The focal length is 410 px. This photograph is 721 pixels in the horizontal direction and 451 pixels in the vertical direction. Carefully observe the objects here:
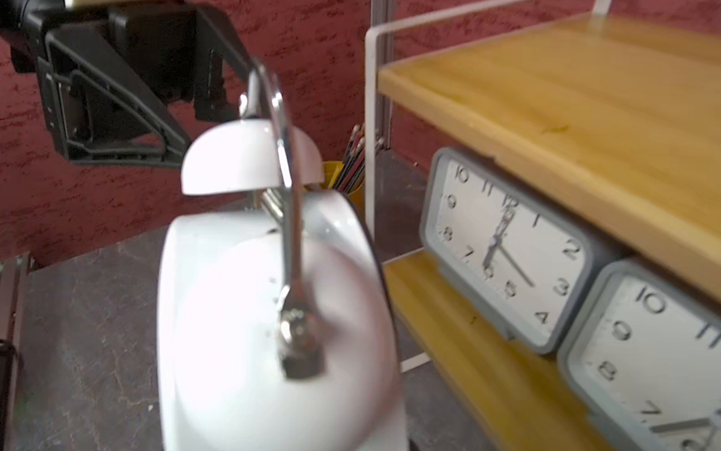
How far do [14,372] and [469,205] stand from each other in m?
0.576

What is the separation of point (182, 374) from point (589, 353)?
11.31 inches

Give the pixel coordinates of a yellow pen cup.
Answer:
(345, 175)

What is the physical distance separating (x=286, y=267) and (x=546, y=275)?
262mm

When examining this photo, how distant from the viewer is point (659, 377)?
25.9cm

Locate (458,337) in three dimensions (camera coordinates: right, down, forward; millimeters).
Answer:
(72, 81, 338)

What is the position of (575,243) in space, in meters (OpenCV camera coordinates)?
(0.124, 0.010, 0.272)

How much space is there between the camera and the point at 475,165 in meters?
0.334

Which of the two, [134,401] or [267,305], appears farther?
[134,401]

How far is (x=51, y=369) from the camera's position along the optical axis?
0.471 m

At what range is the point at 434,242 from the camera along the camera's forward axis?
0.382 meters

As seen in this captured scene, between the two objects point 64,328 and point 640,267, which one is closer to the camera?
point 640,267

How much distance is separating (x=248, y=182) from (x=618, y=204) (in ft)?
0.468

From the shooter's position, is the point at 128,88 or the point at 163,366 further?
the point at 128,88

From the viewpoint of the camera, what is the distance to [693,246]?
0.152 metres

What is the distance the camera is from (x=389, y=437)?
0.074 meters

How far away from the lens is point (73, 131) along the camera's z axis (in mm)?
190

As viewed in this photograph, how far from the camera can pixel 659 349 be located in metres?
0.256
